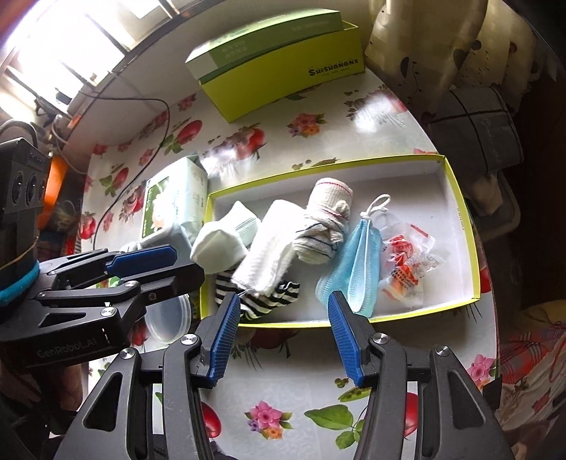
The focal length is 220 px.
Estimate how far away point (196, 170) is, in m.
0.278
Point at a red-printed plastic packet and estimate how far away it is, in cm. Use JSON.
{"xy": [406, 265], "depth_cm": 16.5}
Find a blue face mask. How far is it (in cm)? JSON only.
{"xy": [356, 265], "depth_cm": 17.8}
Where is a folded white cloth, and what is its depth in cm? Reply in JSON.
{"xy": [269, 252], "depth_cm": 20.6}
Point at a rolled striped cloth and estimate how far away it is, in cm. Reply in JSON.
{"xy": [325, 219], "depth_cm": 18.3}
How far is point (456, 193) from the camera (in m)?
0.165
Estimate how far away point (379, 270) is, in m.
0.180
